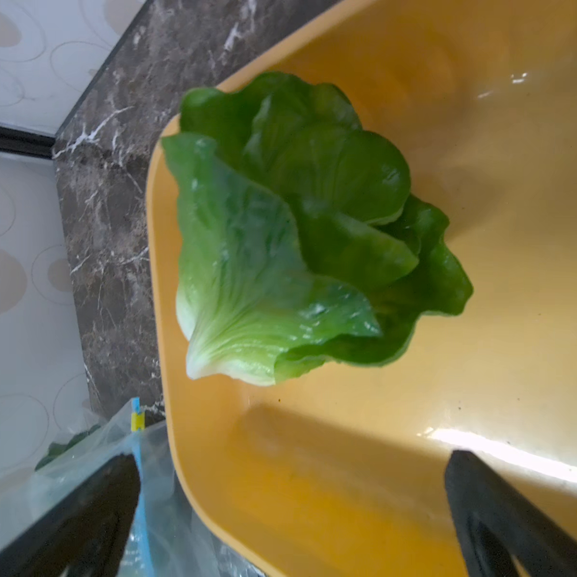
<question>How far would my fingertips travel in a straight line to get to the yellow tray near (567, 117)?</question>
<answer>0.170 m</answer>
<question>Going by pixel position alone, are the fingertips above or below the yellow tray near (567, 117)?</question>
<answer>below</answer>
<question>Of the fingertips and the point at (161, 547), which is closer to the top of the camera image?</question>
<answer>the fingertips</answer>
